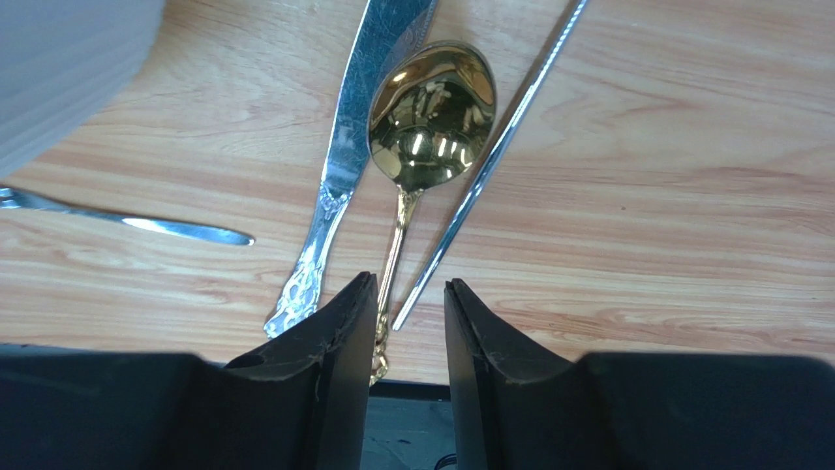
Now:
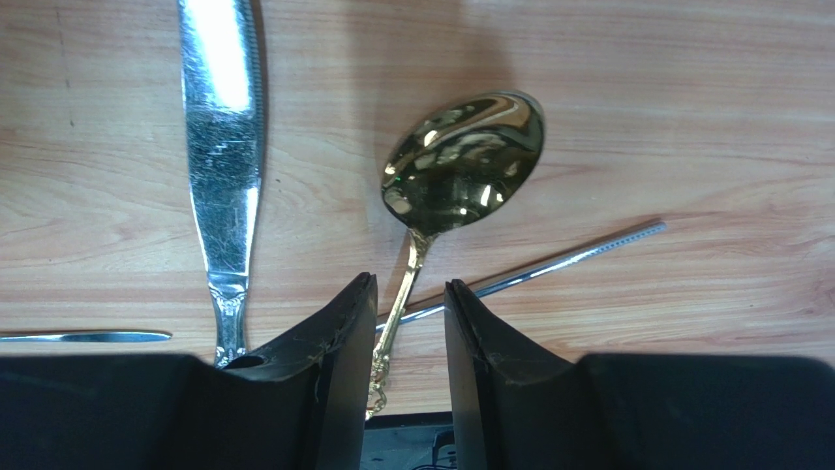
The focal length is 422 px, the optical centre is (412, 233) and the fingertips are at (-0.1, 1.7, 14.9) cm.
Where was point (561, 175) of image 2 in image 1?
[657, 109]
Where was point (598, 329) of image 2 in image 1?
[658, 303]
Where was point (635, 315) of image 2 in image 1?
[697, 291]
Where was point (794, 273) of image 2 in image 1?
out of view
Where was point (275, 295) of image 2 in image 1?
[371, 208]
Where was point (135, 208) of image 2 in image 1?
[273, 85]
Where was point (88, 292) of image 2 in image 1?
[197, 175]
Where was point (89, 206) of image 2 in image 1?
[234, 76]
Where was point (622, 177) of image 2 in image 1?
[713, 120]
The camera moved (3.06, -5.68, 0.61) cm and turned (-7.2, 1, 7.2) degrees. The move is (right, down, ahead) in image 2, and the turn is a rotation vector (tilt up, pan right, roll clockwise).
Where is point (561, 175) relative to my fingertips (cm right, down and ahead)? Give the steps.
In image 1: (657, 109)
Lens distortion: small
Without the rotation = (657, 109) rotated by (7.2, -1, -7.2) degrees = (638, 19)
Parallax in y = 19 - 175 = -156 px
Pixels from centre = 19 - 233 = -214 px
Depth = (focal length * move down - pixels from centre * move ahead) / parallax = (422 * (-5.68) - (-214) * 0.61) / (-156) = (-2396.96 - (-130.54)) / (-156) = -2266.42 / (-156) = 14.5 cm
Right of the camera = (x - centre x) * depth / focal length = (561 - 412) * 14.5 / 422 = 5.1 cm
Down from the camera = (y - centre y) * depth / focal length = (175 - 233) * 14.5 / 422 = -2.0 cm
Offset = (right, down, depth) - fingertips = (5.1, -2.0, 14.5) - (-0.1, 1.7, 14.9) = (5.2, -3.7, -0.4) cm
Between the fingers? no
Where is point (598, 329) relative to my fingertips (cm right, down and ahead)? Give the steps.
In image 1: (658, 303)
Lens distortion: small
Without the rotation = (658, 303) rotated by (7.2, -1, -7.2) degrees = (650, 219)
Parallax in y = 219 - 329 = -110 px
Pixels from centre = 219 - 233 = -14 px
Depth = (focal length * move down - pixels from centre * move ahead) / parallax = (422 * (-5.68) - (-14) * 0.61) / (-110) = (-2396.96 - (-8.54)) / (-110) = -2388.42 / (-110) = 21.7 cm
Right of the camera = (x - centre x) * depth / focal length = (598 - 412) * 21.7 / 422 = 9.6 cm
Down from the camera = (y - centre y) * depth / focal length = (329 - 233) * 21.7 / 422 = 4.9 cm
Offset = (right, down, depth) - fingertips = (9.6, 4.9, 21.7) - (-0.1, 1.7, 14.9) = (9.7, 3.2, 6.8) cm
Between the fingers? no
